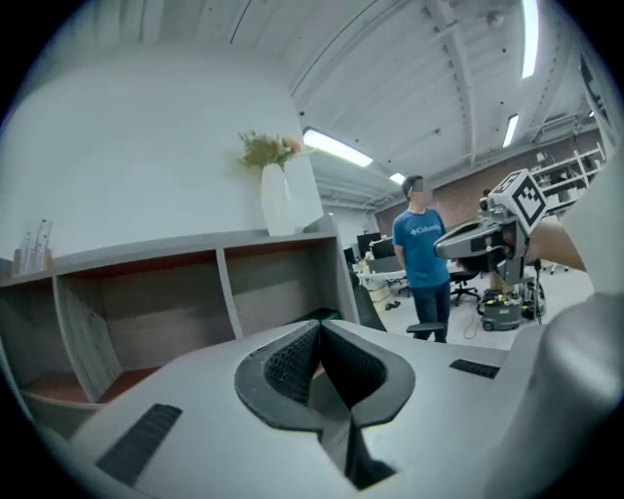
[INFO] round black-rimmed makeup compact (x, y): not in the image
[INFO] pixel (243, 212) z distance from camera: 37 cm
